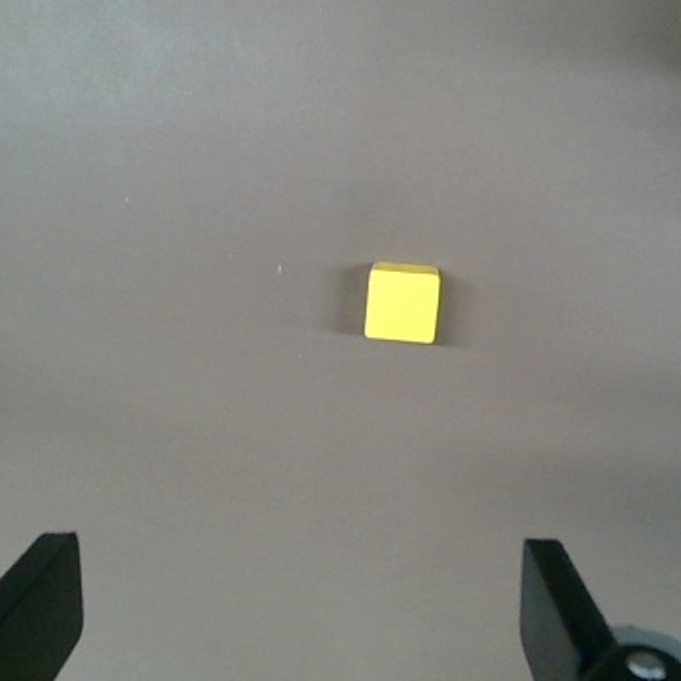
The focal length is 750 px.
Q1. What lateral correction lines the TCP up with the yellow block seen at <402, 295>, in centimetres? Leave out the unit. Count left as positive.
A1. -4.6

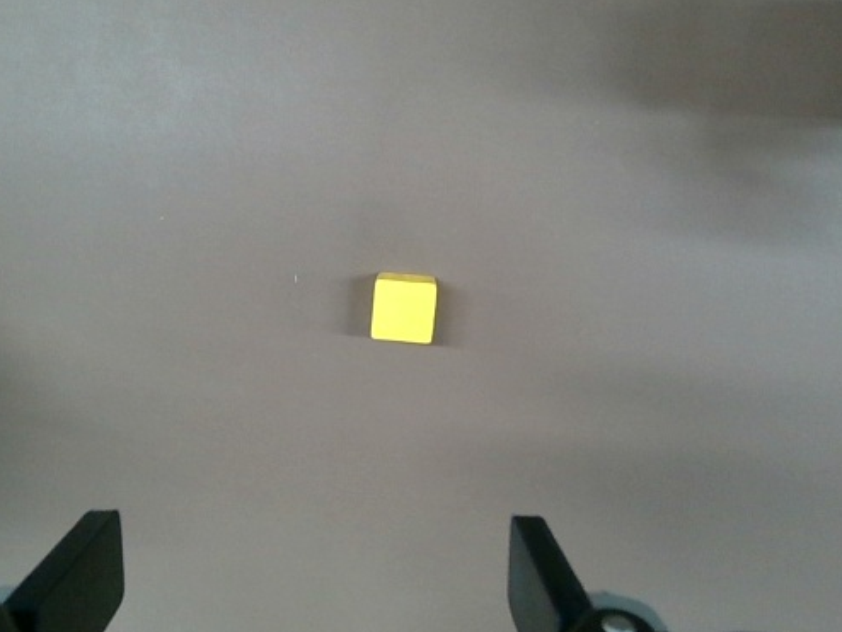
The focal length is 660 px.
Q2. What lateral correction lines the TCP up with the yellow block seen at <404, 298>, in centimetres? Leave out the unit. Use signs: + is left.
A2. -4.6

